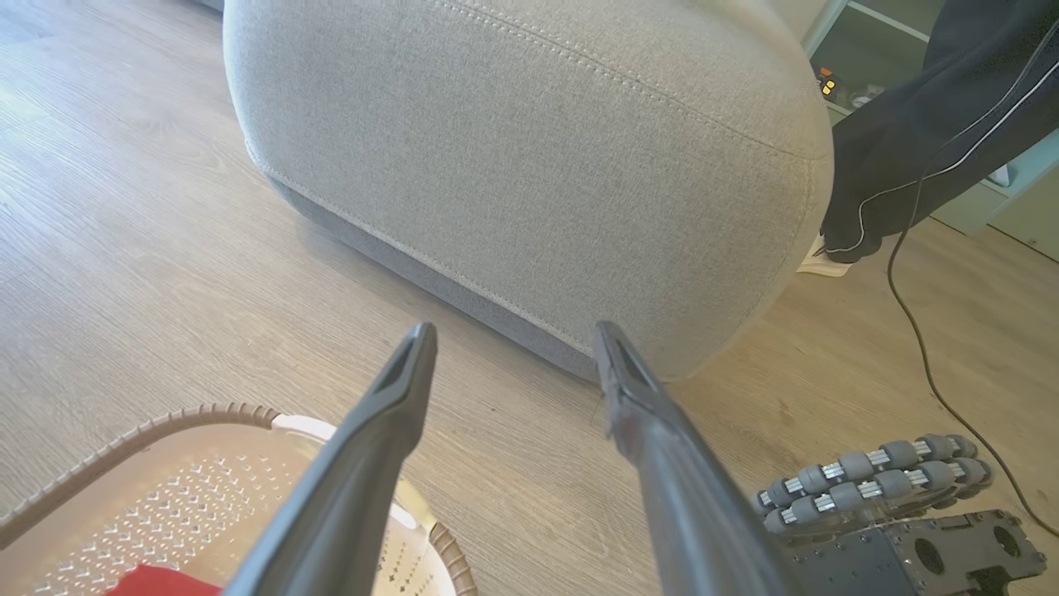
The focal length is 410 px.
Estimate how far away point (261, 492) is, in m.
0.289
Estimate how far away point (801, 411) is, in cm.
59.3
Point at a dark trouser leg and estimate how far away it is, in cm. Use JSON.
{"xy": [865, 195], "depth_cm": 72.4}
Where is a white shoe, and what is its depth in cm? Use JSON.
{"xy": [817, 266], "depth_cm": 84.7}
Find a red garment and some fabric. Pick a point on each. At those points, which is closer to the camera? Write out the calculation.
Red garment: pixel (167, 578), depth ≈ 25.9 cm
Fabric: pixel (572, 146), depth ≈ 28.5 cm
Depths: 25.9 < 28.5
Answer: red garment
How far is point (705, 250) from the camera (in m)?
0.288
